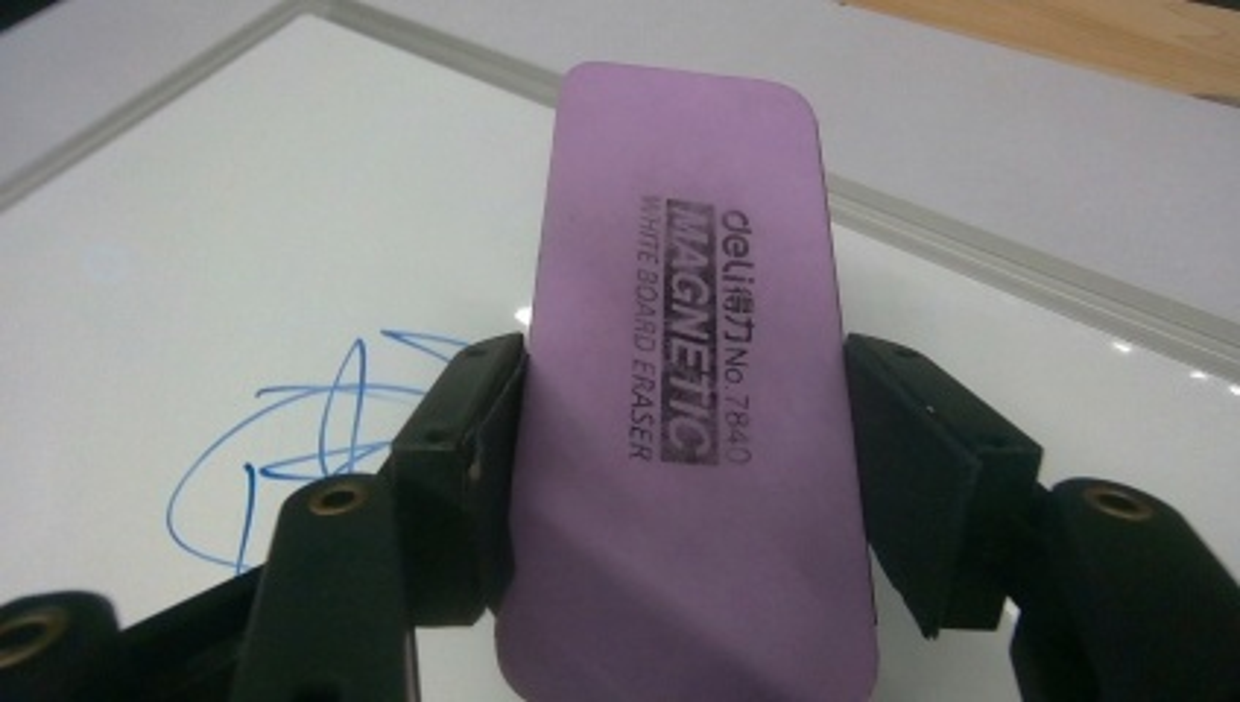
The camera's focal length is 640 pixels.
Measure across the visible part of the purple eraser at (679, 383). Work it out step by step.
Actual span ≈ 4.3 cm
Endpoints: (527, 383), (843, 383)
Span in the image = 843 − 527 = 316 px
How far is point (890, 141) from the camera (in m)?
0.228
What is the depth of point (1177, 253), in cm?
18.9
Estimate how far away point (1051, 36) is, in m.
0.276
